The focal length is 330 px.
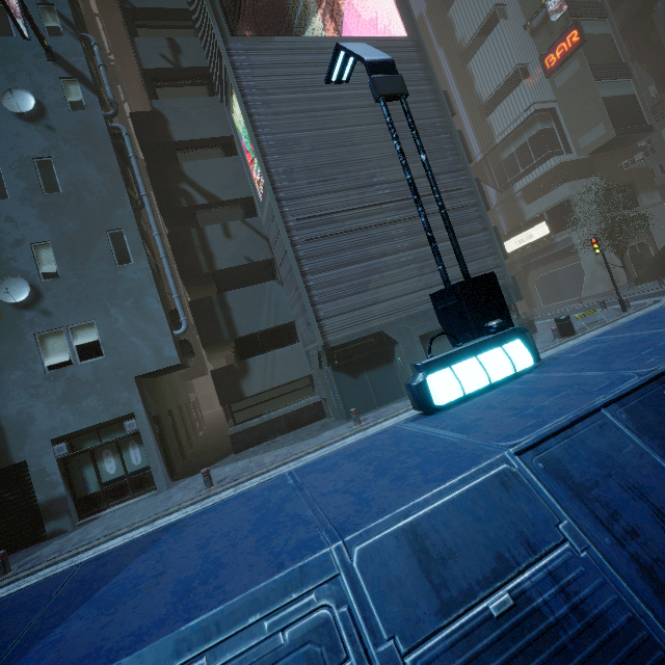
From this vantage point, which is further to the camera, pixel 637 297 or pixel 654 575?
pixel 637 297

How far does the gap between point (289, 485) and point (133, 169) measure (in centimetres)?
1480

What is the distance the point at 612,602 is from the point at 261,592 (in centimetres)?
133

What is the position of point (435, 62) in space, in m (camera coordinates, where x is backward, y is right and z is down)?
(-37.84, 11.77, -30.69)

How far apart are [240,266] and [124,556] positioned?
45.1 ft

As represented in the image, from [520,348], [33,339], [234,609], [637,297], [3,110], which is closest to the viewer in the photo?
[234,609]

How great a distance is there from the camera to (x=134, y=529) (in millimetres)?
8672

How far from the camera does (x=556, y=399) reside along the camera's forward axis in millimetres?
2123

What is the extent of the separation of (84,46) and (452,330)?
65.6ft

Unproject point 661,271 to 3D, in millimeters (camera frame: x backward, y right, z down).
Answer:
(-24469, 24201, -4473)

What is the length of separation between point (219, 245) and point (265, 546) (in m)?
14.4

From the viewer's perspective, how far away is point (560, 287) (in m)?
32.4

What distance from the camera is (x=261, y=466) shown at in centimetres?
1036

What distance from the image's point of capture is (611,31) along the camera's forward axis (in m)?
30.1

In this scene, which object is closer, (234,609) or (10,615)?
(234,609)

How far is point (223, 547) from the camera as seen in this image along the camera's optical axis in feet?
5.40

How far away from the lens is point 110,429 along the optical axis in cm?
1122

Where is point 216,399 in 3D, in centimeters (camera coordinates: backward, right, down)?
(-5106, -1779, 1029)

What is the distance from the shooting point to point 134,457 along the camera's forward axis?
1134 centimetres

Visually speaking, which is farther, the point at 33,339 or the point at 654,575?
the point at 33,339

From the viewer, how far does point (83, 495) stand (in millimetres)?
10789

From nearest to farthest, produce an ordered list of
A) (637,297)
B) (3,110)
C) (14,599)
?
(14,599), (3,110), (637,297)

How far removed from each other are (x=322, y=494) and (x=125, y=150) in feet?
51.4
